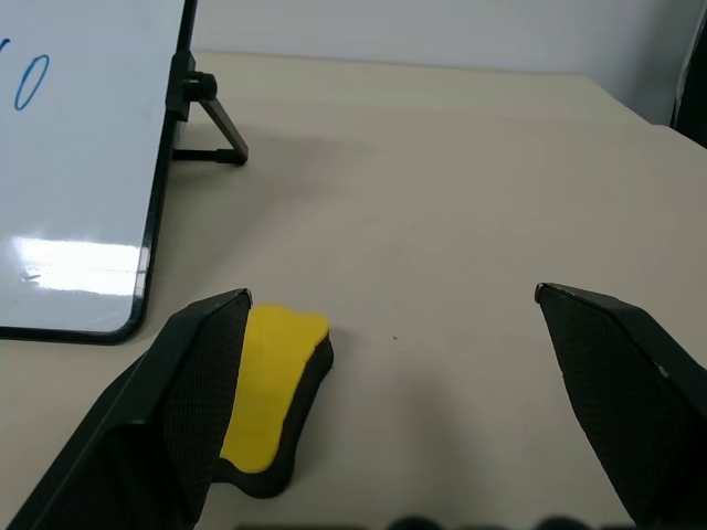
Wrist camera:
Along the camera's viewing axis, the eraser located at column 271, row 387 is 14.6 cm out.
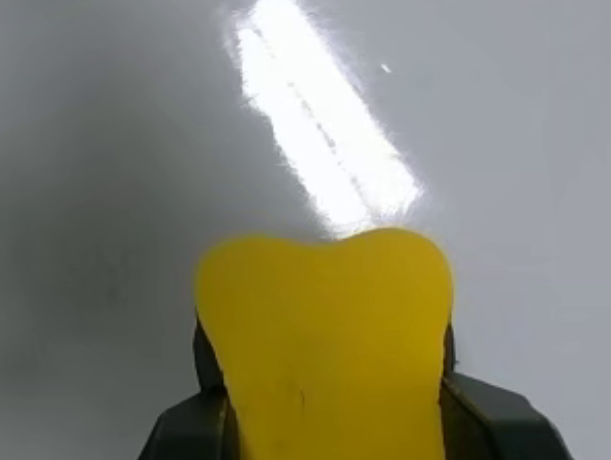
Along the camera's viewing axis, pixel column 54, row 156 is 13.5 cm out.
